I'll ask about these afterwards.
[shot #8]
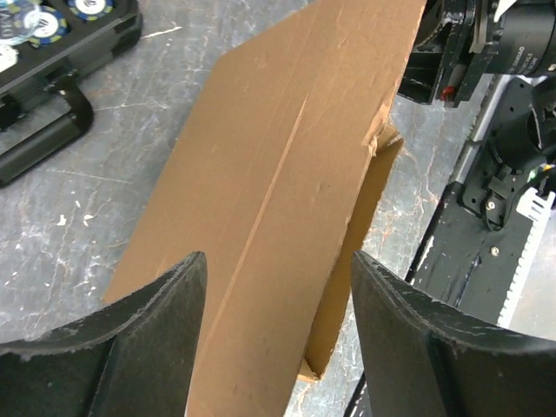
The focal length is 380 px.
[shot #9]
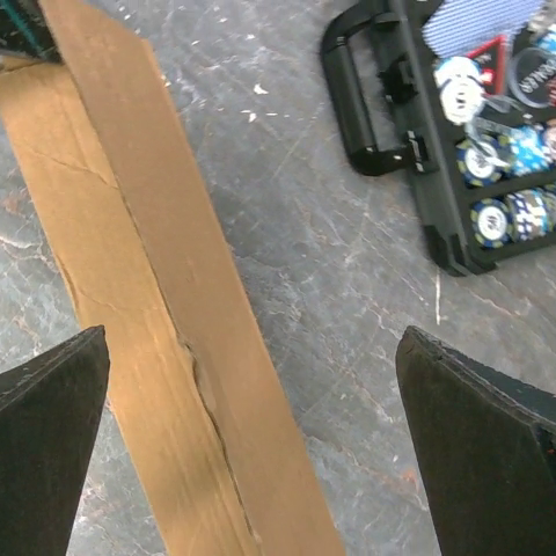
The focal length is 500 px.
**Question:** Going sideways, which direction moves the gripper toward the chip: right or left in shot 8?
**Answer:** Left.

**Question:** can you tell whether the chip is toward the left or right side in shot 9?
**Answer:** Right.

